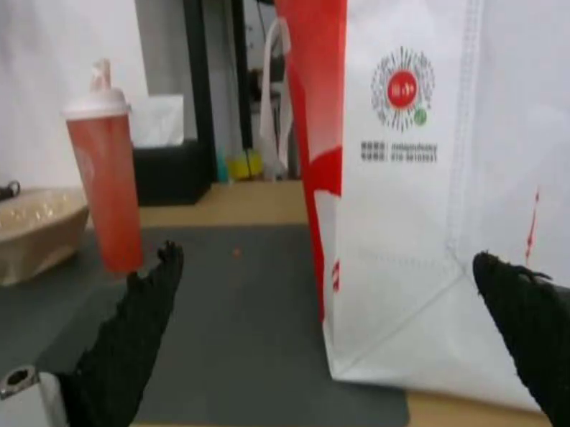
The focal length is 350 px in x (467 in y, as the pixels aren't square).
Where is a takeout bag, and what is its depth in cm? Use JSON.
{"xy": [485, 186], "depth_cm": 25.3}
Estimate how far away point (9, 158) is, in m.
0.970
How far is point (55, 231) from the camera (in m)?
0.519
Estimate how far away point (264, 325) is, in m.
0.413
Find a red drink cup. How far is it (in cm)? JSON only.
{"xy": [106, 180], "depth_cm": 48.1}
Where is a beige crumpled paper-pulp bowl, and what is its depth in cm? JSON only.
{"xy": [19, 233], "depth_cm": 46.7}
